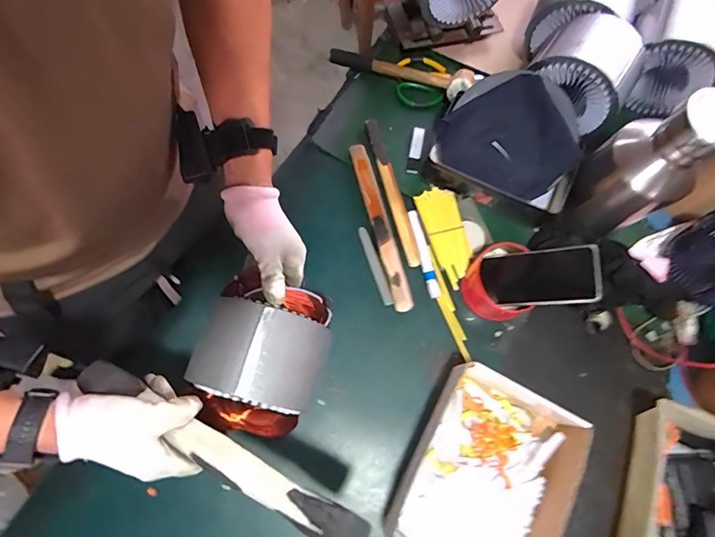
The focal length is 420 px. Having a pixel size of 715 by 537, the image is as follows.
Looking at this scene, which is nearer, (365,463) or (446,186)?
(365,463)

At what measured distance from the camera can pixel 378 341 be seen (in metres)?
0.621

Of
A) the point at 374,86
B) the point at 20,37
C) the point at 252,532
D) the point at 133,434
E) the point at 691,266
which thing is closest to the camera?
the point at 20,37

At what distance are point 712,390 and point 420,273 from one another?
0.484m

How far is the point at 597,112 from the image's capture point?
646 millimetres

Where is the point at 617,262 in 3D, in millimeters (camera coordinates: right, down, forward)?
(391, -9, 628)

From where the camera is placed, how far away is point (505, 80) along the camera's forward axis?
24.91 inches

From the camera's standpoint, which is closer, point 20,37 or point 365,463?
point 20,37

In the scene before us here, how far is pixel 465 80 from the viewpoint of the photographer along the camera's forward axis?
695 mm

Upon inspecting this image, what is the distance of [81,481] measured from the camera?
0.550 meters

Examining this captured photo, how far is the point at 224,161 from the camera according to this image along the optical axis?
44.6 cm

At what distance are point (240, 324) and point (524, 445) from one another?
0.414 meters

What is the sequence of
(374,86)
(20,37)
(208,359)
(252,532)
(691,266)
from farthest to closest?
(374,86)
(691,266)
(252,532)
(208,359)
(20,37)

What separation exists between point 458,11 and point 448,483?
73.8 cm

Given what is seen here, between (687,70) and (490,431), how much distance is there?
640 millimetres

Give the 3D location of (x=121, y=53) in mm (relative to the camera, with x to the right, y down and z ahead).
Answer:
(-145, -132, 257)

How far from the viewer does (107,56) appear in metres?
0.253

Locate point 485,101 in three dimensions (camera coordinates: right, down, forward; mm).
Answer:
(193, -252, 632)

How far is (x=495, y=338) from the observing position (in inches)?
24.71

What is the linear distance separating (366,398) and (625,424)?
0.383 m

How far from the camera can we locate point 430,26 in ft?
2.400

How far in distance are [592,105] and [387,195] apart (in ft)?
1.119

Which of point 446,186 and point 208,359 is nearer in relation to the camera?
point 208,359
